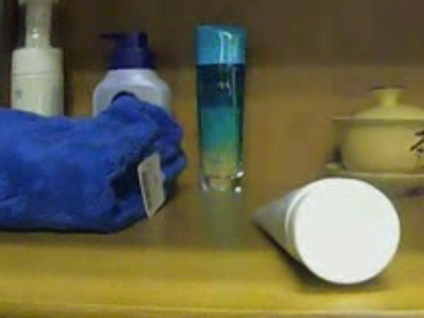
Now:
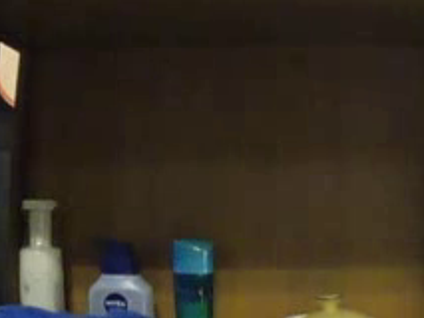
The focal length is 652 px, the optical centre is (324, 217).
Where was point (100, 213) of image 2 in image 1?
[110, 16]
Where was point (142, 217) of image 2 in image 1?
[160, 18]
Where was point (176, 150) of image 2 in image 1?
out of view
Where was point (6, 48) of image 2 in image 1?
out of view
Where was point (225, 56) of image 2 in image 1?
out of view
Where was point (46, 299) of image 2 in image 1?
[40, 103]
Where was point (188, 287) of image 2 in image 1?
[214, 83]
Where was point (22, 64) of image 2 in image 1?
out of view
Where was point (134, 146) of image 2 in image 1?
out of view
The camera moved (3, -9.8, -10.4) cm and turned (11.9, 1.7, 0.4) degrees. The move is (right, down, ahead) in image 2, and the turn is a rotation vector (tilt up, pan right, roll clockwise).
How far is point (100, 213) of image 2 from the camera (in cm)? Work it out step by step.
Same point in image 1: (110, 16)
Lens distortion: too large to triangulate
Estimated depth ~ 72.1 cm
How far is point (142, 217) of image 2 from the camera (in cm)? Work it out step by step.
Same point in image 1: (160, 18)
Lens distortion: too large to triangulate
Estimated depth ~ 72.0 cm
